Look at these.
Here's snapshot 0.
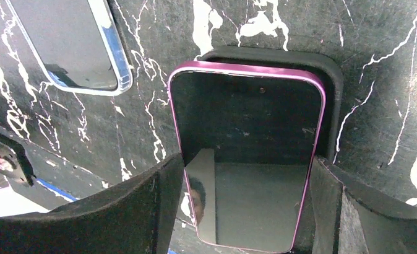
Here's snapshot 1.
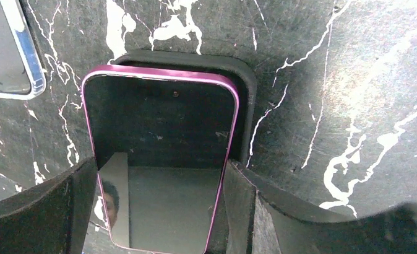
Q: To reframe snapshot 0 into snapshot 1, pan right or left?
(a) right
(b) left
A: (a)
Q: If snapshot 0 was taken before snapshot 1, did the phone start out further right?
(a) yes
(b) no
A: (a)
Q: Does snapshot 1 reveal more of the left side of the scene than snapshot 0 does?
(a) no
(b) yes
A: (a)
